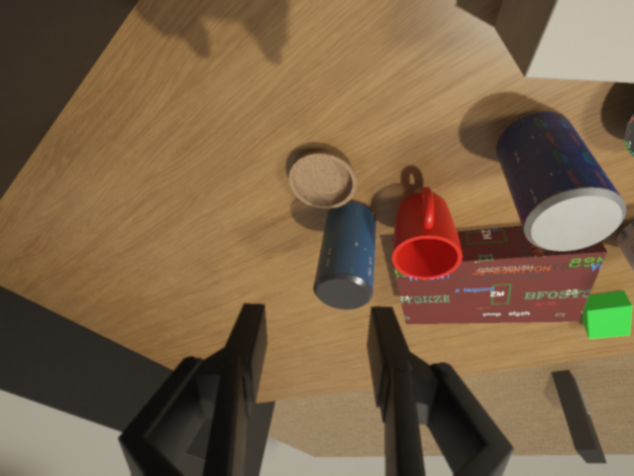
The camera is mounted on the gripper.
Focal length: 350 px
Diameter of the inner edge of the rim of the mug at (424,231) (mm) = 66
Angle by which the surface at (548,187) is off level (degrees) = 90
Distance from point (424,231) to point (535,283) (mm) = 177
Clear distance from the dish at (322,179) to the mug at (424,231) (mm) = 59
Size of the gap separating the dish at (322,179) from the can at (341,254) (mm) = 7
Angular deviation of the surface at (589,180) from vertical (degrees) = 0
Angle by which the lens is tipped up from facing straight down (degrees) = 48
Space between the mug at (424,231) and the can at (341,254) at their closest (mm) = 21
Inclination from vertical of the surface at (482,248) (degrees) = 0
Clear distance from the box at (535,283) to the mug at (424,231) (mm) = 5
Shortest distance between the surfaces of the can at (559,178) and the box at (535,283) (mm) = 87
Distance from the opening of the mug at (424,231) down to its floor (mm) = 74
